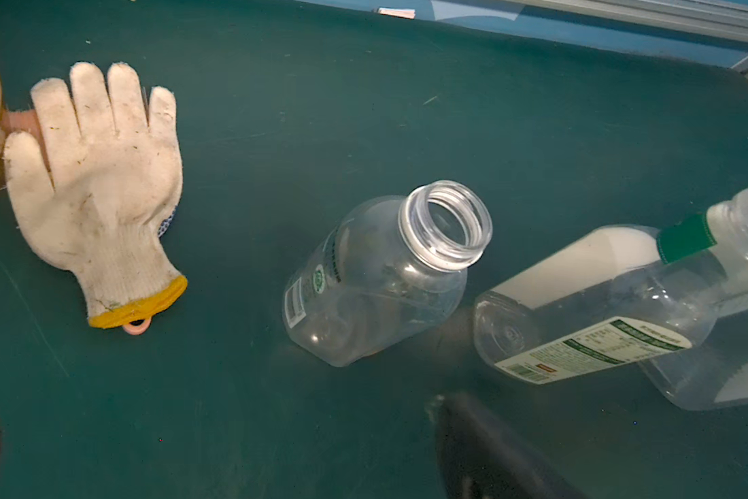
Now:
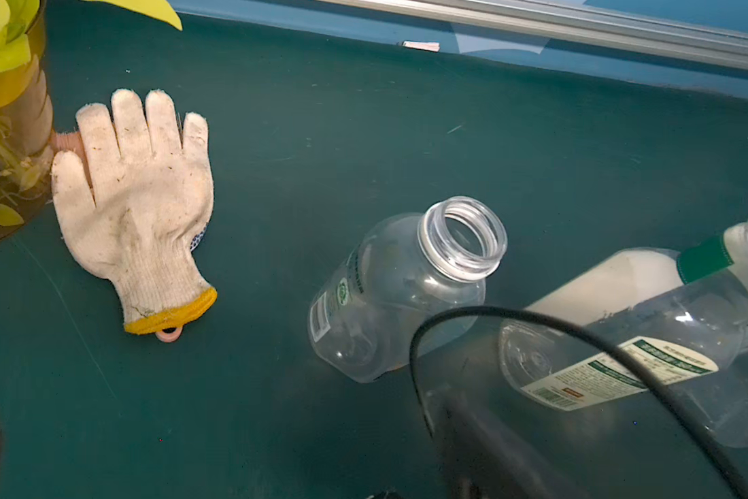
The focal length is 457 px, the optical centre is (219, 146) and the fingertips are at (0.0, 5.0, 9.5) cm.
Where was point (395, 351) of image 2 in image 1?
[372, 336]
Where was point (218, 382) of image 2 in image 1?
[190, 374]
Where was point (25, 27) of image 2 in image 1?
out of view
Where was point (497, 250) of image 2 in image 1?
[481, 238]
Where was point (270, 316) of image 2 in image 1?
[244, 302]
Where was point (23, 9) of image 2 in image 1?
out of view
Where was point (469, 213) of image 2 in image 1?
[453, 198]
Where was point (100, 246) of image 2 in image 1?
[61, 234]
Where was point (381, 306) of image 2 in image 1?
[359, 294]
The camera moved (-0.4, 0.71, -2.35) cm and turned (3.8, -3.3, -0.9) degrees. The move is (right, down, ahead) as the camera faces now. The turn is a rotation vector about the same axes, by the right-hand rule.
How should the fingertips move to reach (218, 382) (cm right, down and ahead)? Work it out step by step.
Match in image 1: (190, 374)
Lens distortion: small
With the camera's turn undone = (190, 374) rotated by (-3.8, 3.3, 0.9) degrees = (212, 412)
Parallax in y = 412 − 382 = 30 px
Pixels from centre = 412 − 146 = 266 px
Depth = (focal length × move down − pixels from centre × move ahead) / parallax = (457 × 0.71 − 266 × (-2.35)) / 30 = (324.47 − (-625.1)) / 30 = 949.57 / 30 = 31.7 cm
Right of the camera ≈ 0.0 cm
Down from the camera ≈ 15.2 cm
Offset = (right, down, depth) − fingertips = (0.0, 15.2, 31.7) − (0.0, 5.0, 9.5) = (0.0, 10.2, 22.2) cm
Between the fingers? no
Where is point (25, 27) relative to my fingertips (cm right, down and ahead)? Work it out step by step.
Match in image 1: out of view, so can't triangulate
Estimated depth ≈ 24.1 cm
Right of the camera ≈ -10.2 cm
Down from the camera ≈ -5.9 cm
Offset = (right, down, depth) − fingertips = (-10.2, -5.9, 24.1) − (0.0, 5.0, 9.5) = (-10.2, -10.9, 14.6) cm
Between the fingers? no
